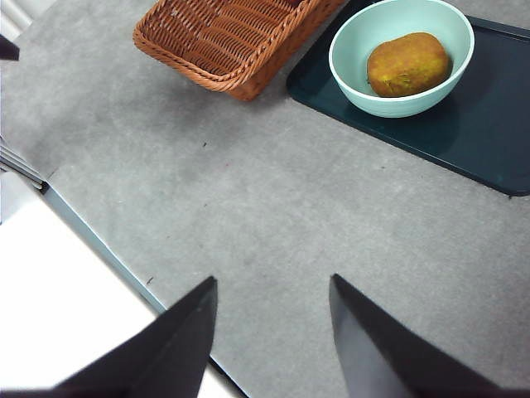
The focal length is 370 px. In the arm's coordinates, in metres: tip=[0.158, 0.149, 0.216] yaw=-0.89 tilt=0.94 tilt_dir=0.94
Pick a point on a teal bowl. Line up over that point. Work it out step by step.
Teal bowl: pixel (356, 70)
Where the gripper would land: (356, 359)
Error right in the picture ≈ 0.032 m
Error up in the picture ≈ 0.265 m
Picture right, in the arm's axes = (cos(yaw), sin(yaw)) = (cos(-0.89), sin(-0.89)) = (0.629, -0.777)
Picture up, in the arm's axes = (-sin(yaw), cos(yaw)) = (0.777, 0.629)
Move = error right × picture right + error up × picture up = 0.032 × (0.629, -0.777) + 0.265 × (0.777, 0.629) = (0.226, 0.142) m
New position = tip + move = (0.158, 0.149) + (0.226, 0.142) = (0.384, 0.291) m
Length of the move = √(0.226² + 0.142²) = 0.267 m
Lined up before moving (within 0.02 m)? 0.267 ≥ 0.02, so no
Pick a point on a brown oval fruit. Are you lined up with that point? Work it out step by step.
Brown oval fruit: pixel (408, 64)
Where the gripper would land: (356, 359)
Error right in the picture ≈ 0.077 m
Error up in the picture ≈ 0.231 m
Picture right, in the arm's axes = (cos(yaw), sin(yaw)) = (cos(-0.89), sin(-0.89)) = (0.629, -0.777)
Picture up, in the arm's axes = (-sin(yaw), cos(yaw)) = (0.777, 0.629)
Move = error right × picture right + error up × picture up = 0.077 × (0.629, -0.777) + 0.231 × (0.777, 0.629) = (0.228, 0.085) m
New position = tip + move = (0.158, 0.149) + (0.228, 0.085) = (0.386, 0.234) m
Length of the move = √(0.228² + 0.085²) = 0.243 m
Lined up (within 0.02 m)? 0.243 ≥ 0.02, so no
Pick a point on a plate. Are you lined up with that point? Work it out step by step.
Plate: pixel (489, 133)
Where the gripper would land: (356, 359)
Error right in the picture ≈ 0.133 m
Error up in the picture ≈ 0.177 m
Picture right, in the arm's axes = (cos(yaw), sin(yaw)) = (cos(-0.89), sin(-0.89)) = (0.629, -0.777)
Picture up, in the arm's axes = (-sin(yaw), cos(yaw)) = (0.777, 0.629)
Move = error right × picture right + error up × picture up = 0.133 × (0.629, -0.777) + 0.177 × (0.777, 0.629) = (0.221, 0.008) m
New position = tip + move = (0.158, 0.149) + (0.221, 0.008) = (0.379, 0.157) m
Length of the move = √(0.221² + 0.008²) = 0.221 m
Lined up (within 0.02 m)? 0.221 ≥ 0.02, so no
